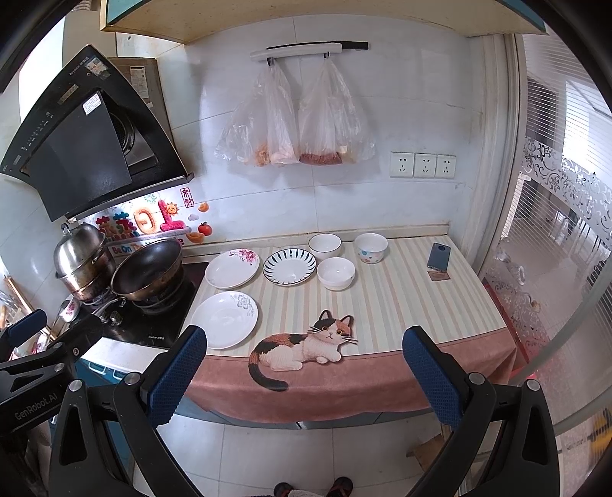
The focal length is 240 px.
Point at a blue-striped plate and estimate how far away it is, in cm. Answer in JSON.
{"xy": [288, 266], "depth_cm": 82.8}
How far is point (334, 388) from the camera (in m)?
0.483
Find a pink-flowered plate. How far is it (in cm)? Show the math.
Position in the image: (232, 268)
Endpoints: (211, 285), (254, 252)
Size in the image = √((254 - 211)² + (285 - 252)²) = 54 px
Physical size ≈ 20.1 cm
Distance = focal length · physical size / size in the image = 240 · 20.1 / 54 = 89.3 cm
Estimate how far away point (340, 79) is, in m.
0.504
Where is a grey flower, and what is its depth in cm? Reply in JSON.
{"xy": [223, 319], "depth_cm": 66.7}
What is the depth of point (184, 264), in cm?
89.9
